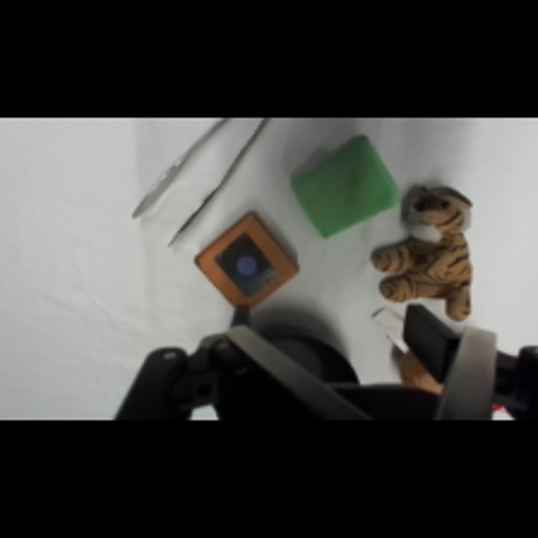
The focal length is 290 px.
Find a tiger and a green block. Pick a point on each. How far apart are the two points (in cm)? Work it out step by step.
Tiger: pixel (433, 262), depth: about 31.9 cm
Green block: pixel (354, 186), depth: about 29.8 cm
Offset in the image plane: about 12.2 cm
Depth offset = 31.9 - 29.8 = 2.1 cm
Straight-line distance = sqrt(offset in the image plane^2 + depth offset^2) = sqrt(12.2^2 + 2.1^2) = 12.4 cm
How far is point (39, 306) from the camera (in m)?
0.388
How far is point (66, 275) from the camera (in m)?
0.376
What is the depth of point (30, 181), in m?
0.348
